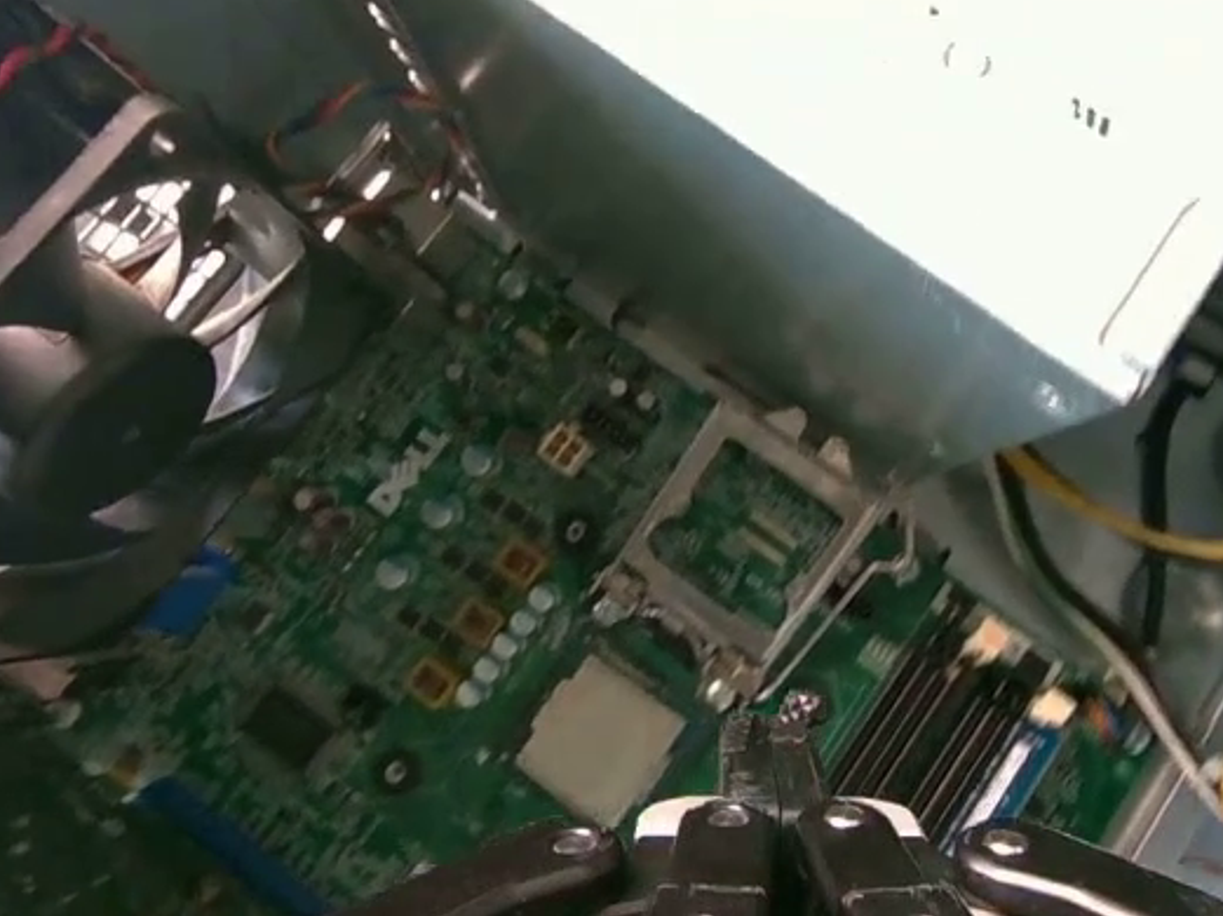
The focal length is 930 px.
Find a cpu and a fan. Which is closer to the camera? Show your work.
Cpu: pixel (597, 733), depth ≈ 23.2 cm
Fan: pixel (80, 398), depth ≈ 14.0 cm
Compare the depths: 14.0 < 23.2
Closer to the camera: fan
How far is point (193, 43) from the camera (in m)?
0.152
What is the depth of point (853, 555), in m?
0.236
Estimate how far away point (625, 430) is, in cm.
25.0
